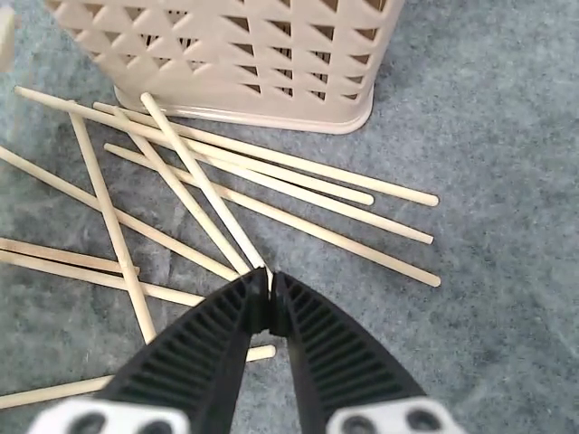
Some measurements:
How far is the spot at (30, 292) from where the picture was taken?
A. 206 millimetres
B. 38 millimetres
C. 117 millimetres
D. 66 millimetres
A.
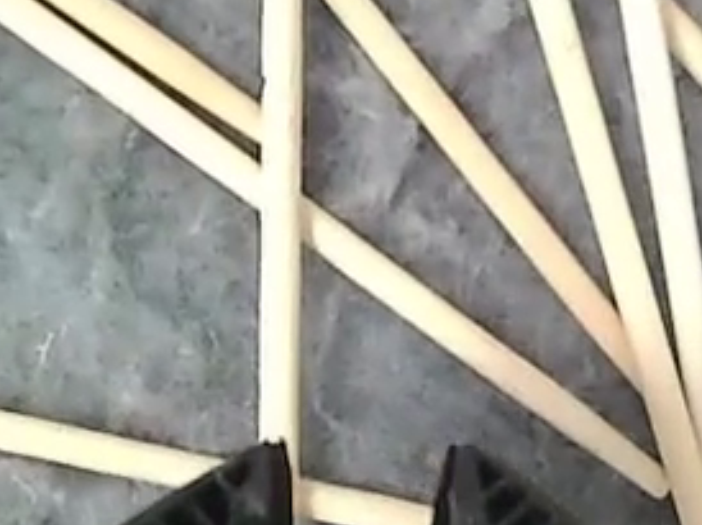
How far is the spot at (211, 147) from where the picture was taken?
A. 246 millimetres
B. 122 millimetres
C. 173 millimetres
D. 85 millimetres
C.
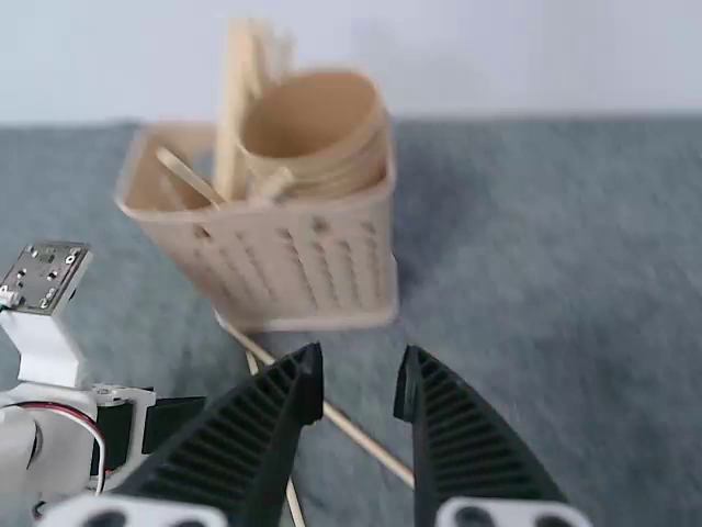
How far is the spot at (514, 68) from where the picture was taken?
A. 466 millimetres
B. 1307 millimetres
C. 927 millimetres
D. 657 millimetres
A.
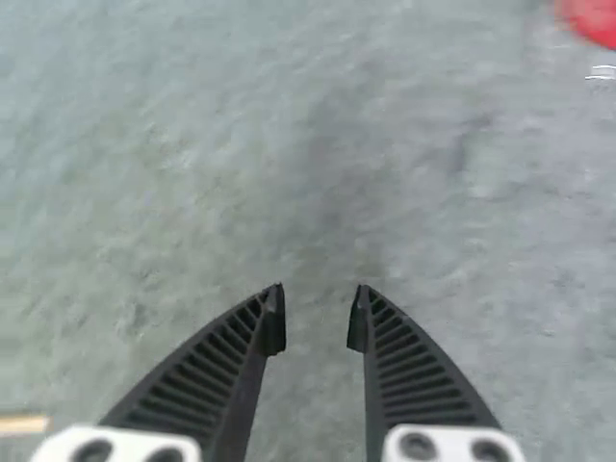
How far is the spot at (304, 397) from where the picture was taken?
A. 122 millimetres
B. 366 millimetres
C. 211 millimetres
C.
